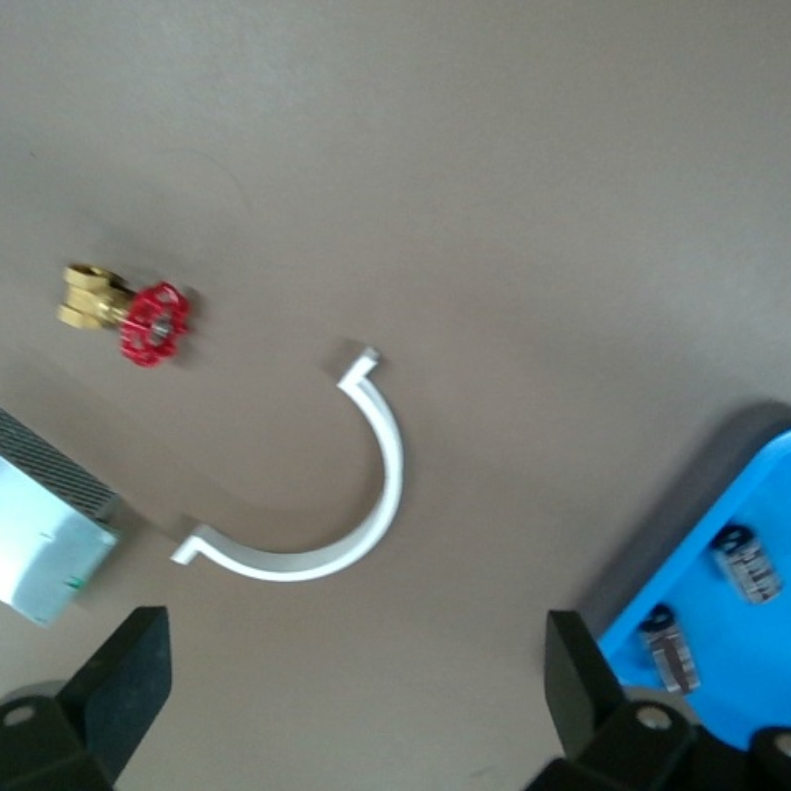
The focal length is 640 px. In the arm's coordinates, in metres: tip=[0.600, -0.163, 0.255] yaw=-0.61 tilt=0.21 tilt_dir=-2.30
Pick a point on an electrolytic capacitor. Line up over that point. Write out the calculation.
Electrolytic capacitor: at (742, 556)
Where the gripper would land: (391, 380)
Offset right in the picture ≈ 0.224 m
Offset up in the picture ≈ -0.111 m
Picture right, in the arm's axes = (cos(yaw), sin(yaw)) = (cos(-0.61), sin(-0.61)) = (0.820, -0.573)
Picture up, in the arm's axes = (-sin(yaw), cos(yaw)) = (0.573, 0.820)
Move = offset right · picture right + offset up · picture up = 0.224 · (0.820, -0.573) + (-0.111) · (0.573, 0.820) = (0.120, -0.219) m
Target = tip + move = (0.600, -0.163) + (0.120, -0.219) = (0.720, -0.382) m
Distance to move = √(0.120² + (-0.219)²) = 0.250 m
Lined up already (within 0.02 m)? 0.250 ≥ 0.02, so no
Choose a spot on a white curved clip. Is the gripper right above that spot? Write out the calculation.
White curved clip: at (277, 567)
Where the gripper would land: (391, 380)
Offset right in the picture ≈ -0.080 m
Offset up in the picture ≈ -0.129 m
Picture right, in the arm's axes = (cos(yaw), sin(yaw)) = (cos(-0.61), sin(-0.61)) = (0.820, -0.573)
Picture up, in the arm's axes = (-sin(yaw), cos(yaw)) = (0.573, 0.820)
Move = offset right · picture right + offset up · picture up = -0.080 · (0.820, -0.573) + (-0.129) · (0.573, 0.820) = (-0.140, -0.060) m
Target = tip + move = (0.600, -0.163) + (-0.140, -0.060) = (0.460, -0.223) m
Distance to move = √((-0.140)² + (-0.060)²) = 0.152 m
Lined up (within 0.02 m)? 0.152 ≥ 0.02, so no
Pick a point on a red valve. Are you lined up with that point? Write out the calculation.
Red valve: at (155, 322)
Where the gripper would land: (391, 380)
Offset right in the picture ≈ -0.133 m
Offset up in the picture ≈ 0.046 m
Picture right, in the arm's axes = (cos(yaw), sin(yaw)) = (cos(-0.61), sin(-0.61)) = (0.820, -0.573)
Picture up, in the arm's axes = (-sin(yaw), cos(yaw)) = (0.573, 0.820)
Move = offset right · picture right + offset up · picture up = -0.133 · (0.820, -0.573) + 0.046 · (0.573, 0.820) = (-0.083, 0.114) m
Target = tip + move = (0.600, -0.163) + (-0.083, 0.114) = (0.517, -0.049) m
Distance to move = √((-0.083)² + 0.114²) = 0.141 m
Lined up (within 0.02 m)? 0.141 ≥ 0.02, so no
